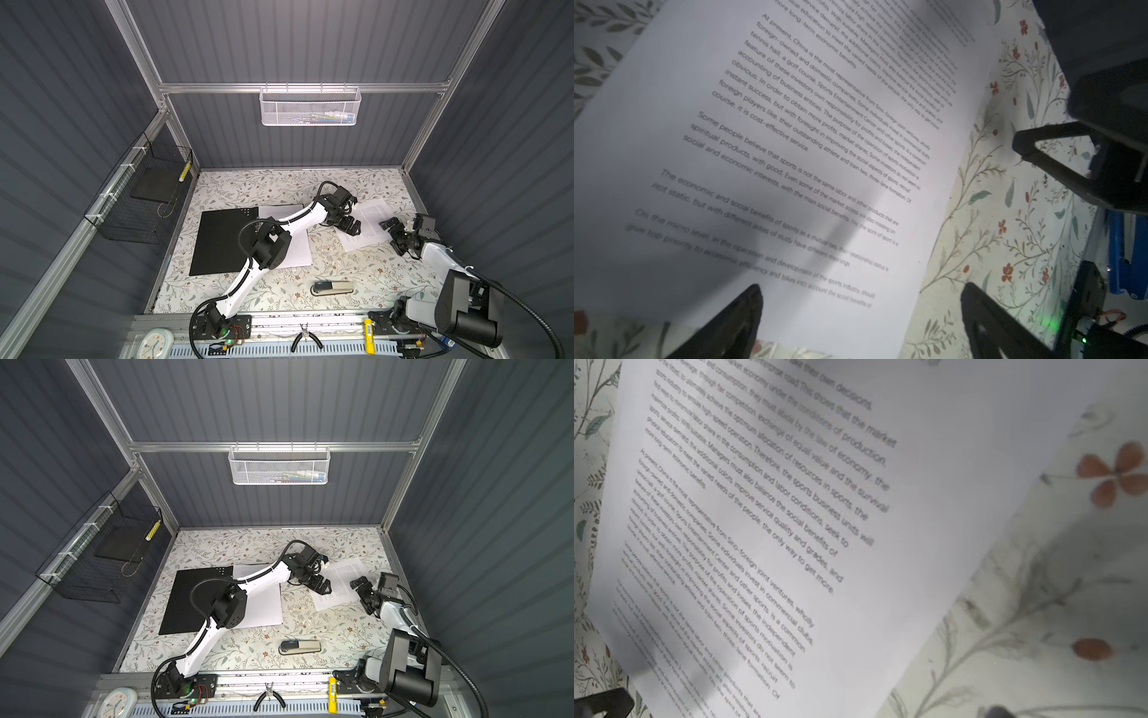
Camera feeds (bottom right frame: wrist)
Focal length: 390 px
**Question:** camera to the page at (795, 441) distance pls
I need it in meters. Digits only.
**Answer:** 0.148

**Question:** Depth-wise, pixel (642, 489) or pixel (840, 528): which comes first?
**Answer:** pixel (840, 528)

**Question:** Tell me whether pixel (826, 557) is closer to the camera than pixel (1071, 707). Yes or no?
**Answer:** no

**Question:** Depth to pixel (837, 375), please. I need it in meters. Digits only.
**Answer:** 0.134

